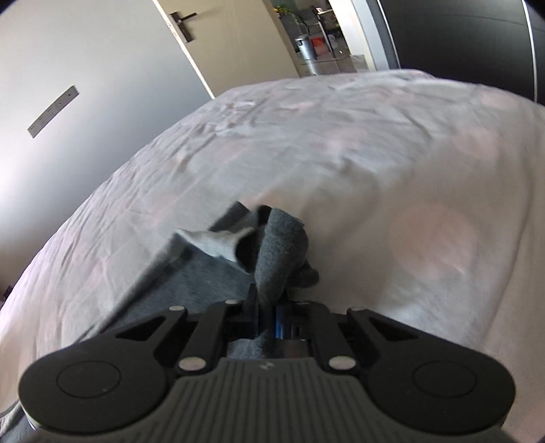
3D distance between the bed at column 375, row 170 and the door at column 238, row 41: 1764 mm
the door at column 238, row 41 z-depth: 1434 mm
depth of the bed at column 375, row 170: 235 mm
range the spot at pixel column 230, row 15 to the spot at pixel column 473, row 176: 1888 mm
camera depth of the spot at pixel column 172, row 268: 236 mm
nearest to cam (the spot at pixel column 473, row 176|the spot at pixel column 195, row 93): the spot at pixel column 473, row 176
